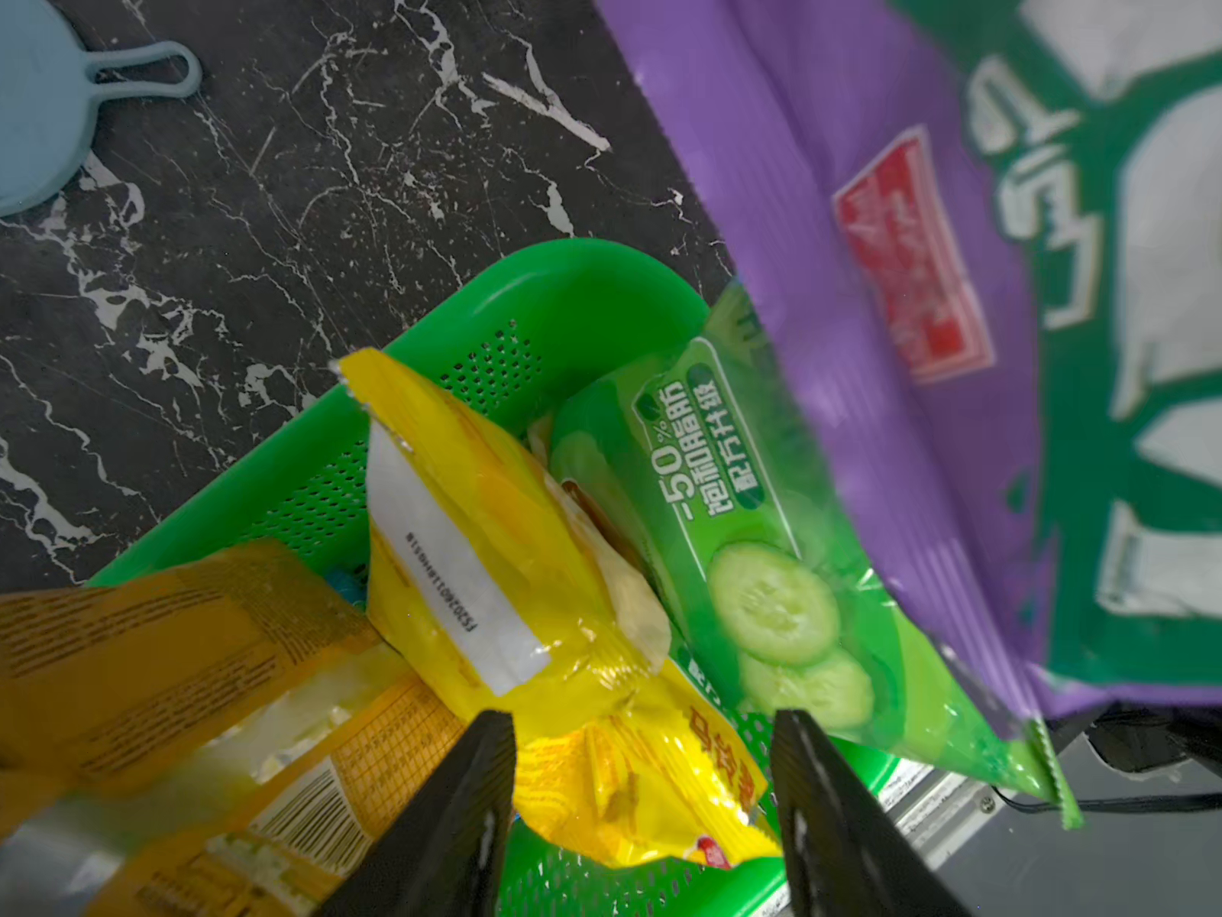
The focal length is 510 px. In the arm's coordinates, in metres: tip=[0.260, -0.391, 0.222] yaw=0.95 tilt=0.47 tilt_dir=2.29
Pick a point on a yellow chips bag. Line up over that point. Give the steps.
Yellow chips bag: at (529, 625)
Spot straight below the gripper: (638, 682)
Gap right in the image ≈ -0.024 m
Gap up in the image ≈ 0.013 m
Image right, in the arm's axes = (cos(yaw), sin(yaw)) = (cos(0.95), sin(0.95)) = (0.582, 0.813)
Image up, in the arm's axes = (-sin(yaw), cos(yaw)) = (-0.813, 0.582)
Move = gap right · image right + gap up · image up = -0.024 · (0.582, 0.813) + 0.013 · (-0.813, 0.582) = (-0.025, -0.012) m
New position = tip + move = (0.260, -0.391) + (-0.025, -0.012) = (0.235, -0.403) m
Length of the move = √((-0.025)² + (-0.012)²) = 0.028 m
Lined up before the move (within 0.02 m)? 0.028 ≥ 0.02, so no
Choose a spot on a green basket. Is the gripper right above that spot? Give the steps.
Green basket: at (570, 307)
Spot straight below the gripper: (638, 682)
Gap right in the image ≈ -0.018 m
Gap up in the image ≈ 0.106 m
Image right, in the arm's axes = (cos(yaw), sin(yaw)) = (cos(0.95), sin(0.95)) = (0.582, 0.813)
Image up, in the arm's axes = (-sin(yaw), cos(yaw)) = (-0.813, 0.582)
Move = gap right · image right + gap up · image up = -0.018 · (0.582, 0.813) + 0.106 · (-0.813, 0.582) = (-0.097, 0.047) m
New position = tip + move = (0.260, -0.391) + (-0.097, 0.047) = (0.163, -0.344) m
Length of the move = √((-0.097)² + 0.047²) = 0.108 m
Lined up (within 0.02 m)? 0.108 ≥ 0.02, so no
